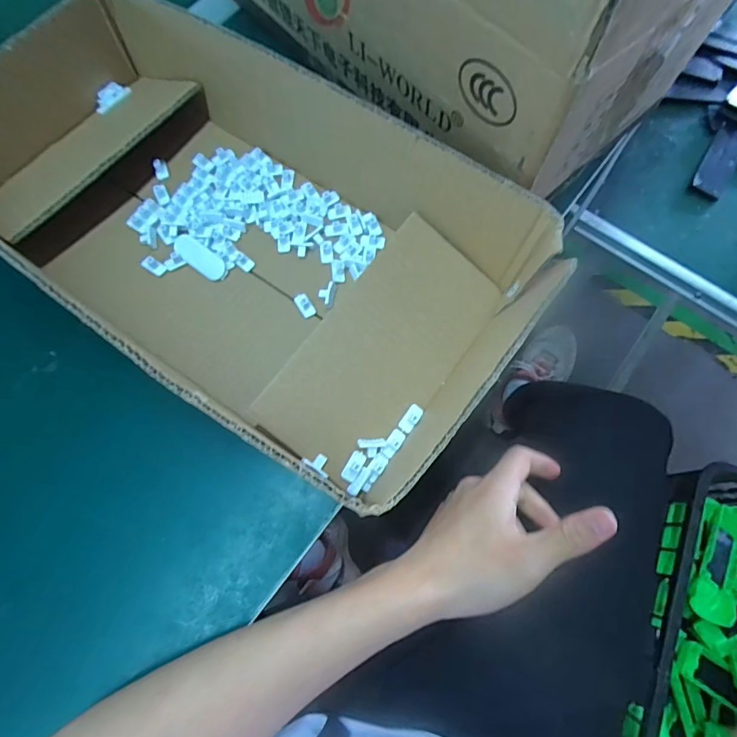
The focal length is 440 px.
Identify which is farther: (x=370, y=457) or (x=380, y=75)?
(x=380, y=75)

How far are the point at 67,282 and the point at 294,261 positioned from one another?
180 mm

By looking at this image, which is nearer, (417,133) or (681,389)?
(417,133)

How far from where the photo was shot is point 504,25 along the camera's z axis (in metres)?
0.24

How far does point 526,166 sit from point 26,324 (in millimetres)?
709

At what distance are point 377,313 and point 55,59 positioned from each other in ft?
1.18

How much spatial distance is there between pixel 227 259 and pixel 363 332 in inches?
5.30

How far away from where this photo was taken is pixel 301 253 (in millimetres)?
365

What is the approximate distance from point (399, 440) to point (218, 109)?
346 mm

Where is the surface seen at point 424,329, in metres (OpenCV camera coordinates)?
(0.042, -0.029, 0.329)

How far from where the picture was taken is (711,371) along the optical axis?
1.17 metres

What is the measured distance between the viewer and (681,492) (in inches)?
23.18

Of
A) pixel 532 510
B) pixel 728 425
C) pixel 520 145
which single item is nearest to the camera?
pixel 520 145

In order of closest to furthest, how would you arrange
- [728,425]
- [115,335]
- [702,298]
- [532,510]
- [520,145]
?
[115,335] < [520,145] < [532,510] < [702,298] < [728,425]

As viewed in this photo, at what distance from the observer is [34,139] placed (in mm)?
428

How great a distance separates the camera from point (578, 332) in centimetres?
115.4

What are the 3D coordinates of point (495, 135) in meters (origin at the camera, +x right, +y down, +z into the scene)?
(0.084, -0.155, 0.293)

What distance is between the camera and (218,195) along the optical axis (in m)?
0.38

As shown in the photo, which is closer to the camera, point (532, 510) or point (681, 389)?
point (532, 510)

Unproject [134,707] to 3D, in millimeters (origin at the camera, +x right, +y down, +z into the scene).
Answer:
(-124, 179, 234)

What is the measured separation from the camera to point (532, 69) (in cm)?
24.0

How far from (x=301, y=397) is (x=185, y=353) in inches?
4.10

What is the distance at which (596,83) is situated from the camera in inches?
9.48
